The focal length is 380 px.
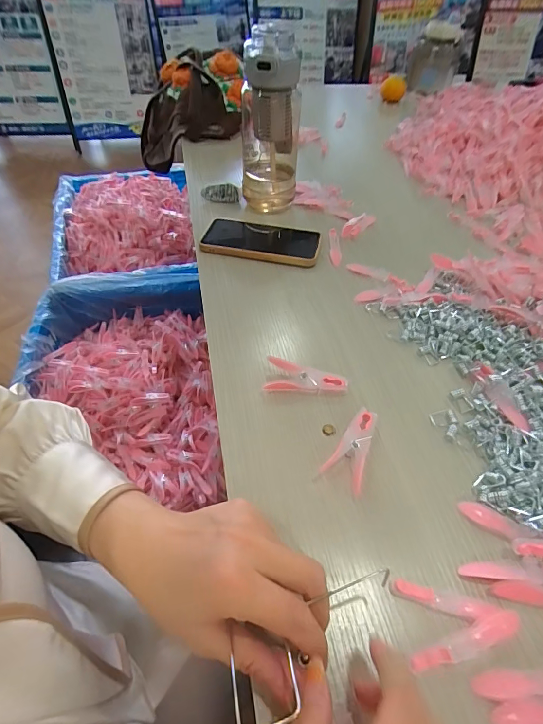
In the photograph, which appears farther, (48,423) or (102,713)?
(48,423)

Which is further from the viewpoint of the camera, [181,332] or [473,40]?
[473,40]

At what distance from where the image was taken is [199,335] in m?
0.92

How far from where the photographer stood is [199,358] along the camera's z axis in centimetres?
89.9

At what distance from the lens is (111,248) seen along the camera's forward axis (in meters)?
1.11

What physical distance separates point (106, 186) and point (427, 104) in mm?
1030

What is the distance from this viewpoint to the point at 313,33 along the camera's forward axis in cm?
198.4

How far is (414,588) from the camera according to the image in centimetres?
25.2

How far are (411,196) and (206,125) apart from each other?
0.42 meters

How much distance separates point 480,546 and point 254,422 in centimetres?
19.7

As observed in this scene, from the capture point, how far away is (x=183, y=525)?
0.802 ft

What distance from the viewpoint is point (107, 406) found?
0.79 meters

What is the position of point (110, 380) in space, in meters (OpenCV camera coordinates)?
(-0.343, 0.040, 0.811)

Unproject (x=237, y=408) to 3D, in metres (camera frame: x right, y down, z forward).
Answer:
(-0.032, 0.043, 0.357)

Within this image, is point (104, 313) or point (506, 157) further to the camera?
point (104, 313)

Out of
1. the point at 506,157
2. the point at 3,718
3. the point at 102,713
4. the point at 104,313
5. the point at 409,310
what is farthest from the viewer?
the point at 104,313

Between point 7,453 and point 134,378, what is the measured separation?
538 millimetres

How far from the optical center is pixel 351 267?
483 mm

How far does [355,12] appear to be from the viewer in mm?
2041

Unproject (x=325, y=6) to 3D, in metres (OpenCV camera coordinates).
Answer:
(0.277, -1.818, 1.954)

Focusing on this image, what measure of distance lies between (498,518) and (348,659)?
148mm

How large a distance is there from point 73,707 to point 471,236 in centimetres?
65.0

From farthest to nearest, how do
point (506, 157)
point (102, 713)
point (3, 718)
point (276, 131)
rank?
1. point (506, 157)
2. point (276, 131)
3. point (102, 713)
4. point (3, 718)
